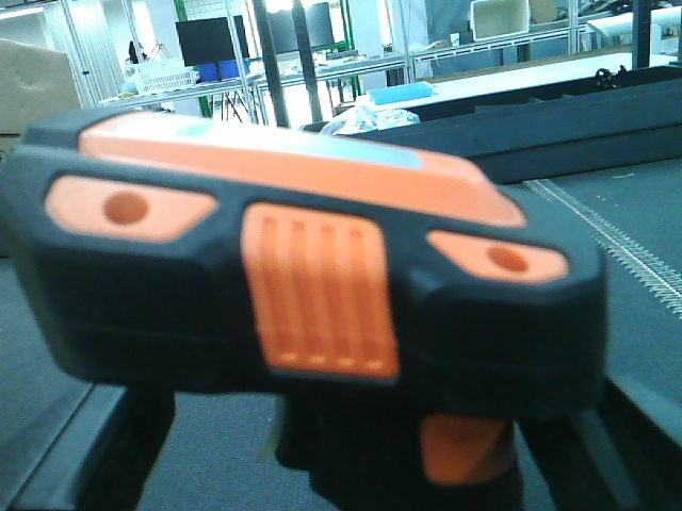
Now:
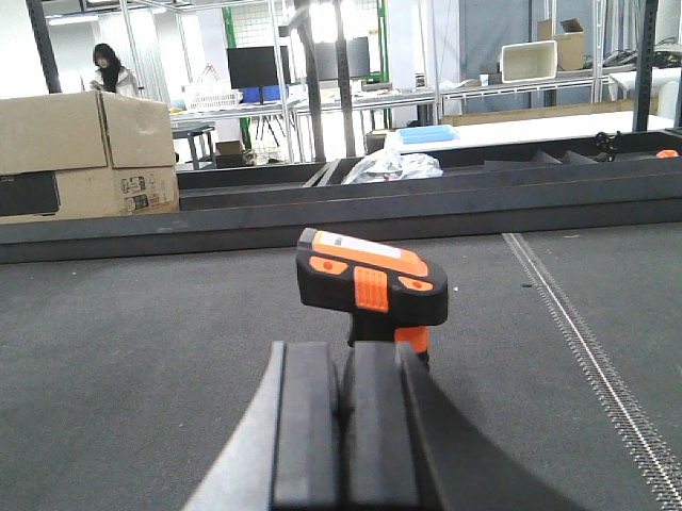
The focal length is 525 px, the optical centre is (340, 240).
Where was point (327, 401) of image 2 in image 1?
moved
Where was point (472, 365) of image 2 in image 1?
hidden
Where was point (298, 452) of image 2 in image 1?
out of view
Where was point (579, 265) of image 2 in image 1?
[654, 212]
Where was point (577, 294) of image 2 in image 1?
[674, 255]
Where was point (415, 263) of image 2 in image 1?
[477, 185]
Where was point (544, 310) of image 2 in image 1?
[632, 285]
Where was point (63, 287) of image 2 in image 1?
out of view
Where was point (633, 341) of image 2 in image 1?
out of view
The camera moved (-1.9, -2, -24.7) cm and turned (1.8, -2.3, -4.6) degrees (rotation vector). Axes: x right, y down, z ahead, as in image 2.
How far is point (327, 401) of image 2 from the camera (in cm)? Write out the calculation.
Same point in image 1: it moved, so can't triangulate
Depth by eye ≈ 9.3 cm
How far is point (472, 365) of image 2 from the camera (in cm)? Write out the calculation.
Same point in image 1: hidden, so can't triangulate
Depth by eye ≈ 52.1 cm
